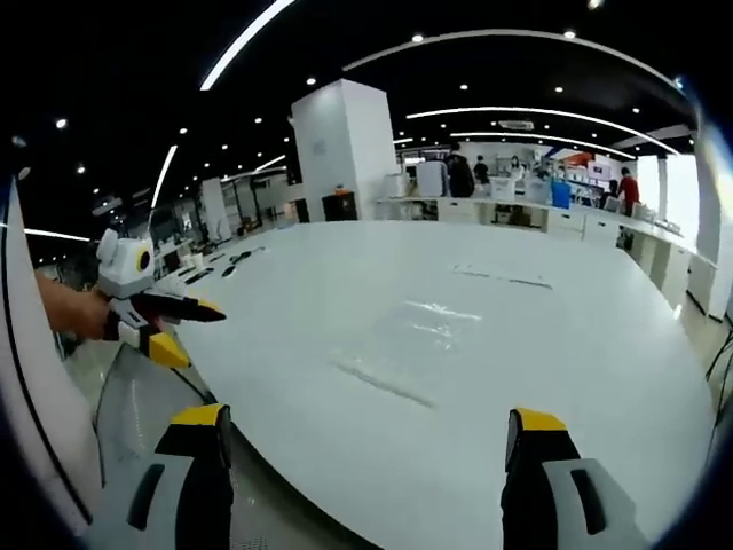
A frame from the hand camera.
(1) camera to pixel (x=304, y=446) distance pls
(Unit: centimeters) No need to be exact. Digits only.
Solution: 23
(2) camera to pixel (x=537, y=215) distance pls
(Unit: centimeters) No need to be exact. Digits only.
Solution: 393
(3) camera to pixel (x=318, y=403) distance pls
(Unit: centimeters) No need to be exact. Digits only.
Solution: 29
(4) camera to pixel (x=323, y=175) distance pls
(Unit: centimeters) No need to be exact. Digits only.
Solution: 301
